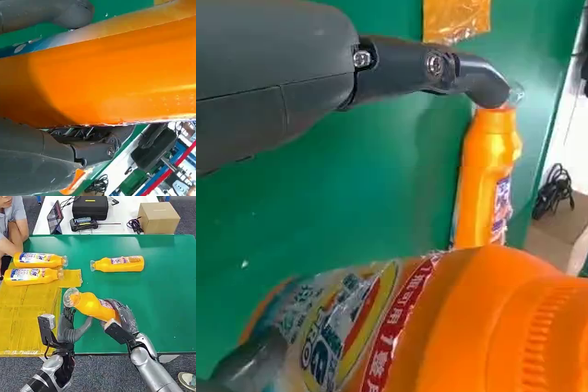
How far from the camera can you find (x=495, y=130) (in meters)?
0.504

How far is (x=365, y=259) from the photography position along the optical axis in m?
0.478

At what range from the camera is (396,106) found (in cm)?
42.8

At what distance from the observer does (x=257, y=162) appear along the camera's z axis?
1.062 feet

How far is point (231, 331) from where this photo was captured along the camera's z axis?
1.185 ft
